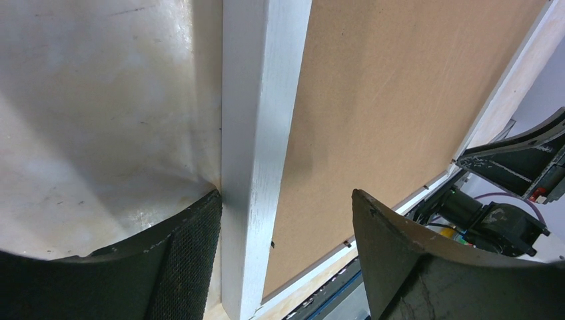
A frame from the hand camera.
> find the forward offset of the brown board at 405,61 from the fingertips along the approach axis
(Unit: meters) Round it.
0.08 meters
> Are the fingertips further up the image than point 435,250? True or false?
true
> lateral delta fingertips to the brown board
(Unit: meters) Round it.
0.07 meters to the right
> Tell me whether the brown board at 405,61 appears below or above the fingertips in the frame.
above
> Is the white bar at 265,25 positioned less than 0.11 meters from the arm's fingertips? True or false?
true
